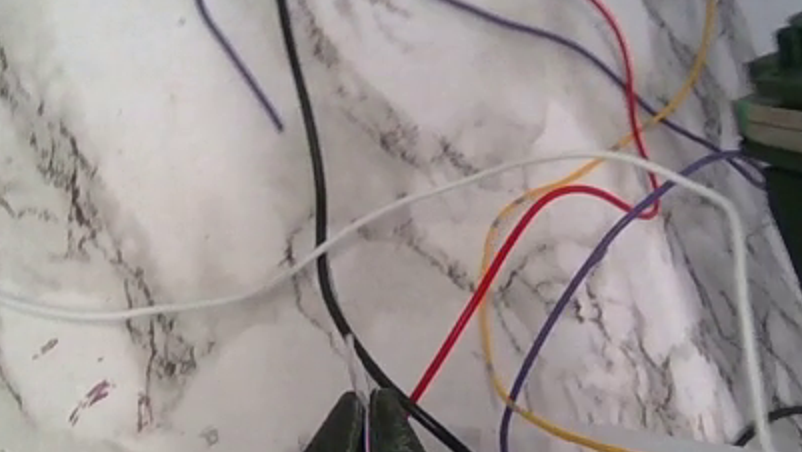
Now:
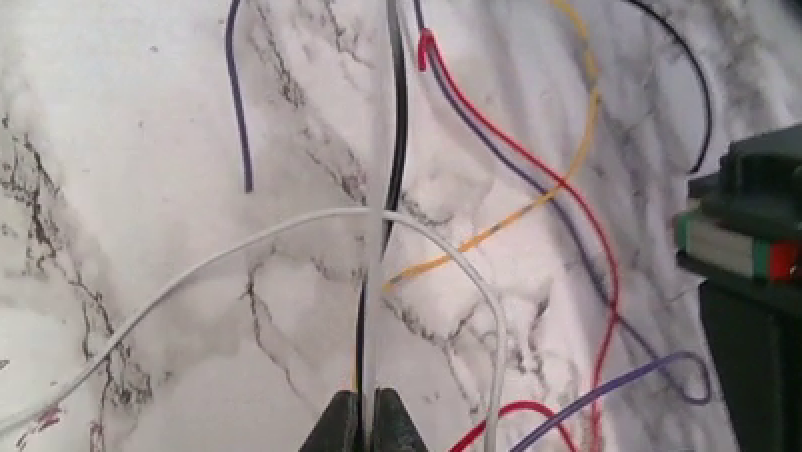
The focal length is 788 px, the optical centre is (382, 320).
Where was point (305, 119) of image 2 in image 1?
[339, 76]
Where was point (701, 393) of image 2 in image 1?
[784, 332]
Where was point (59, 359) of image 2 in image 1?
[104, 335]
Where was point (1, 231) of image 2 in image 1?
[42, 216]
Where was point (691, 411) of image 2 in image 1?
[771, 348]
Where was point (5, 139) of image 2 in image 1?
[41, 126]
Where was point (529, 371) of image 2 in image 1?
[587, 319]
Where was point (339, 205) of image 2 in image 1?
[377, 162]
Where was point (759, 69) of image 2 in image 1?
out of view
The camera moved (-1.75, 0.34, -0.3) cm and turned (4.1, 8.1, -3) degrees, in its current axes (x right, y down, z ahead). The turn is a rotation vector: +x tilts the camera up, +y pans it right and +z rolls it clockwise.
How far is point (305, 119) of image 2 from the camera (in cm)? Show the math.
In image 1: (339, 76)
Lens distortion: small
With the camera's turn undone = (339, 76) rotated by (-4.1, -8.1, 3) degrees = (239, 128)
Parallax in x = 239 − 305 = -66 px
Pixels from centre = 239 − 382 = -143 px
Depth = (focal length × move right − pixels from centre × move ahead) ÷ parallax = (788 × (-1.75) − (-143) × (-0.3)) ÷ (-66) = (-1379 − 42.9) ÷ (-66) = -1421.9 ÷ (-66) = 21.5 cm
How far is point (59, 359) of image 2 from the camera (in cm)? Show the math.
In image 1: (104, 335)
Lens distortion: small
With the camera's turn undone = (104, 335) rotated by (-4.1, -8.1, 3) degrees = (-32, 376)
Parallax in x = -32 − 59 = -91 px
Pixels from centre = -32 − 382 = -414 px
Depth = (focal length × move right − pixels from centre × move ahead) ÷ parallax = (788 × (-1.75) − (-414) × (-0.3)) ÷ (-91) = (-1379 − 124.2) ÷ (-91) = -1503.2 ÷ (-91) = 16.5 cm
